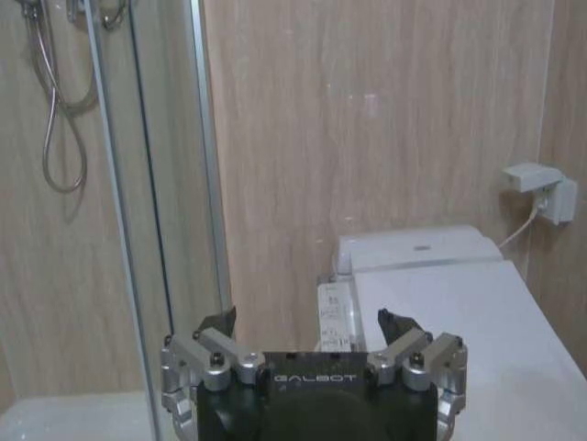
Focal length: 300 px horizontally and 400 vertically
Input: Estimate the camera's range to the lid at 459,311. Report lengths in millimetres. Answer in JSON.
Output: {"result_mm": 634}
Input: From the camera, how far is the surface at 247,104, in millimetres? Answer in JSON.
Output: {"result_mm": 963}
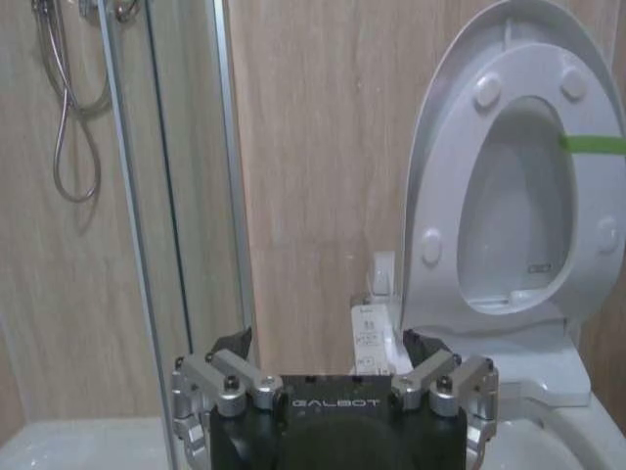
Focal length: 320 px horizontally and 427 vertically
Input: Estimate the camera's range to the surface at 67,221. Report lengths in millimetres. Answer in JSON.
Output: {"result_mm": 1019}
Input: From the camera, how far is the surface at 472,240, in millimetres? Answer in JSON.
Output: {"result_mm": 683}
